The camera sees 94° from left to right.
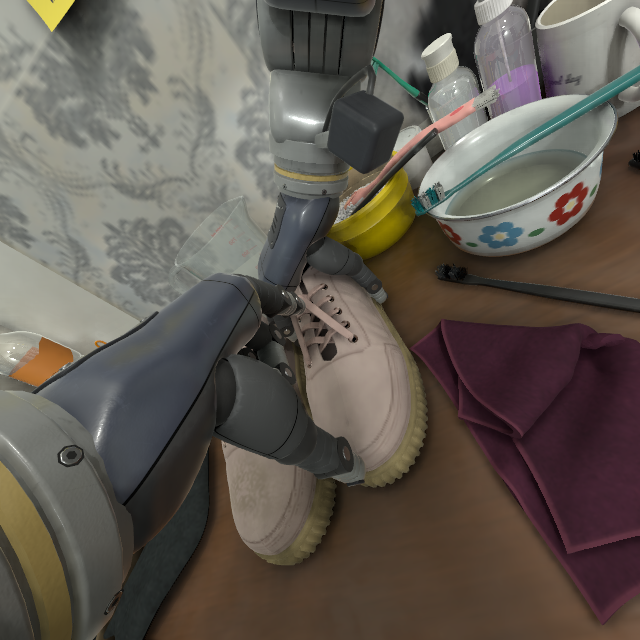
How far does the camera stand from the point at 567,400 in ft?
0.577

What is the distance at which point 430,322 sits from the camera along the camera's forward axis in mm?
278

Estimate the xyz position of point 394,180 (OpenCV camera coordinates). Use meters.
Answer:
(0.082, -0.153, 0.328)

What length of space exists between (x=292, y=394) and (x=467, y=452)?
0.507 feet

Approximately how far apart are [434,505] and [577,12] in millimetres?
449

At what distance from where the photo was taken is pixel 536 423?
0.177 m

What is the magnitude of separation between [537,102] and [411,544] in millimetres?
366

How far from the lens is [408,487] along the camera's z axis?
0.211 m

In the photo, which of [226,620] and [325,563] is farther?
[226,620]

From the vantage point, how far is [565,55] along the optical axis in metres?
0.257

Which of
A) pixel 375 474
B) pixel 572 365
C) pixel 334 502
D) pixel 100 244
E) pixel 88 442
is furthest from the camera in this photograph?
pixel 100 244

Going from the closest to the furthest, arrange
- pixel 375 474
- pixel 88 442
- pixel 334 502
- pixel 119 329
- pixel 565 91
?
pixel 88 442, pixel 375 474, pixel 334 502, pixel 565 91, pixel 119 329

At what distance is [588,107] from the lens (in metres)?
0.212

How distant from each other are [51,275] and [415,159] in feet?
1.953

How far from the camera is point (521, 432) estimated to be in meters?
0.167

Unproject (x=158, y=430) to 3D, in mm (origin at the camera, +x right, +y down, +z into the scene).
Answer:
(-37, 26, 69)

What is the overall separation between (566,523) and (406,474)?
92 mm

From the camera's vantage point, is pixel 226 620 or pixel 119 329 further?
pixel 119 329

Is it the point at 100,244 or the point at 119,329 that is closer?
the point at 100,244

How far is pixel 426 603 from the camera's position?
171 millimetres

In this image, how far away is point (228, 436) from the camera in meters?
0.098

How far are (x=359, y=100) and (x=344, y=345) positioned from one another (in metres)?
0.154

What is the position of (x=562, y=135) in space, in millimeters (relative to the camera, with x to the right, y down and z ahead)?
(212, -161, 260)
